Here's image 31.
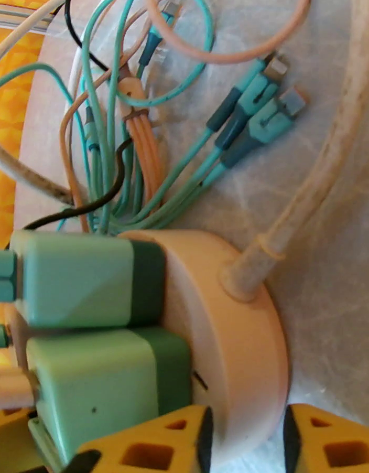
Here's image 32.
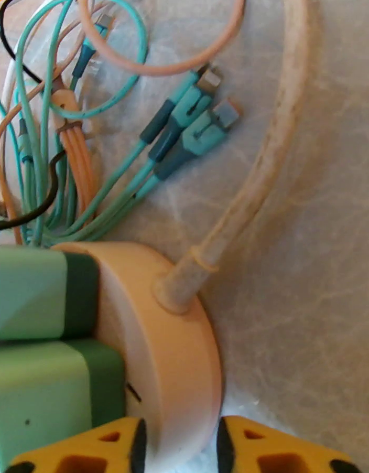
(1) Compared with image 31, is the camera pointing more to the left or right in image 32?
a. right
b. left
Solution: a
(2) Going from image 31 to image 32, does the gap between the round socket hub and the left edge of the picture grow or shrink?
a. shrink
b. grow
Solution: a
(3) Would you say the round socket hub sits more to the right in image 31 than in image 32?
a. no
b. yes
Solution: b
